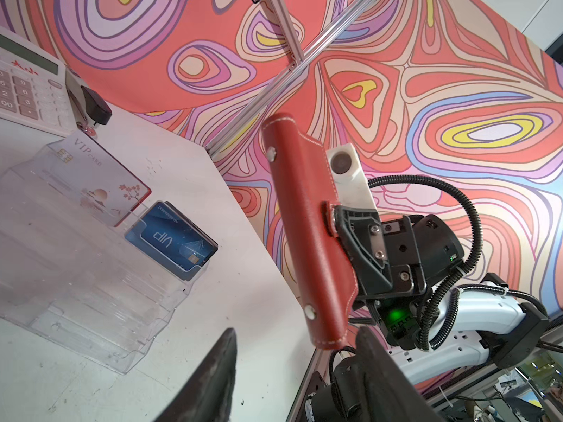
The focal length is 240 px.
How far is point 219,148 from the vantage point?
920mm

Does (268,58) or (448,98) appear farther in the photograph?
(268,58)

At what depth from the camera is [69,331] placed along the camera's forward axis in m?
0.252

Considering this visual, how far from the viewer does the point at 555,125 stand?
22.34 inches

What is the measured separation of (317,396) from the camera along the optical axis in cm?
41.5

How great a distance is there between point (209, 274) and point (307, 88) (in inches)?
26.38

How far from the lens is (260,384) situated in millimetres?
403

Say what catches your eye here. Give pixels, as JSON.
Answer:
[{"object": "clear stand", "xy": [66, 273]}]

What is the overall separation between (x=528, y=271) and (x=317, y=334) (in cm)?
79.3

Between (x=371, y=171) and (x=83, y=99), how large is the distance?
2.277 ft

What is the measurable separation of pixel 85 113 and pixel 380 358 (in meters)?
0.544

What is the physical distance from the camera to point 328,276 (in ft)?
0.381

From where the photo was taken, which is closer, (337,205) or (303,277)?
(303,277)

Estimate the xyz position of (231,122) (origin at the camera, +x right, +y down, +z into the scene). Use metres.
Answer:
(-0.182, -0.307, 0.888)

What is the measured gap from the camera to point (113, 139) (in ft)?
1.607

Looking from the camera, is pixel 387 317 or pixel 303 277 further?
pixel 387 317

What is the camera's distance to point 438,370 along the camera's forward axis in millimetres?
387

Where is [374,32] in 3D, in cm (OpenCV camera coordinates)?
(31.0, -55.2, 75.3)
